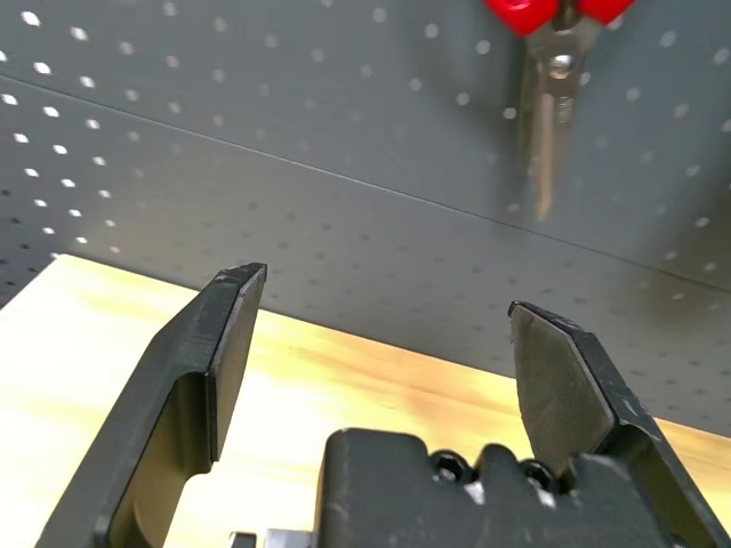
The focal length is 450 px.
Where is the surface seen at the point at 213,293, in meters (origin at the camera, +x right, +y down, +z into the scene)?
(-0.031, 0.003, 0.094)

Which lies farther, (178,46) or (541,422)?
(178,46)

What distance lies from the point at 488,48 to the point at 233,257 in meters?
0.188

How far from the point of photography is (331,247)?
10.82 inches

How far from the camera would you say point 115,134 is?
239mm

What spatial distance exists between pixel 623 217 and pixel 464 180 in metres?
0.088

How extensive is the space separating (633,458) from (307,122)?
0.639ft

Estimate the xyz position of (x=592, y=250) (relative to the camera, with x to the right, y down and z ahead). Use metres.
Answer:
(0.131, -0.015, 0.255)

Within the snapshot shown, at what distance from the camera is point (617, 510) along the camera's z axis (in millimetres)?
61

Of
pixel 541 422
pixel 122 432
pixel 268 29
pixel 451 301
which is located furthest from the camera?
pixel 451 301

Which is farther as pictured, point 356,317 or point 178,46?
point 356,317

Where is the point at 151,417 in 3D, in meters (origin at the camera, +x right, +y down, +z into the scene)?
(-0.031, 0.020, 0.065)

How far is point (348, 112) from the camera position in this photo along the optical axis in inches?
8.52

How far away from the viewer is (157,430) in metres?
0.065

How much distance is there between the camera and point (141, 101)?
223 mm

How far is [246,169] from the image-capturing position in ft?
0.800

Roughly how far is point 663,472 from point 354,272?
22.4 cm

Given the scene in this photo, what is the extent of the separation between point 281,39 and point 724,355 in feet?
1.105

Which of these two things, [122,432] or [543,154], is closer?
[122,432]

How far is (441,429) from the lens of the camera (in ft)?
0.874

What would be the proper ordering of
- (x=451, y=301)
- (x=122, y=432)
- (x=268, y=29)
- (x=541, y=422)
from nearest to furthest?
(x=122, y=432), (x=541, y=422), (x=268, y=29), (x=451, y=301)

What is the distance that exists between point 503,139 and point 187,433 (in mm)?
194

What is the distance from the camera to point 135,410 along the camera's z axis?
0.066 m
